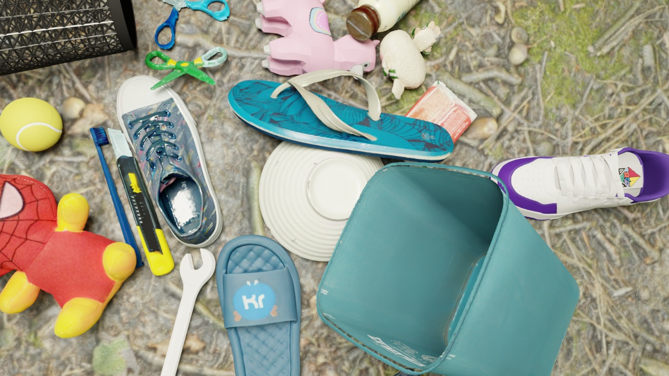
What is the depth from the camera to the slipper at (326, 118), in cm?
59.3
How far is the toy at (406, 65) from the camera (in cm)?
65.1
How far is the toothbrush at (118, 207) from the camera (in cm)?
61.1
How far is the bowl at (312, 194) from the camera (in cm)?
59.5
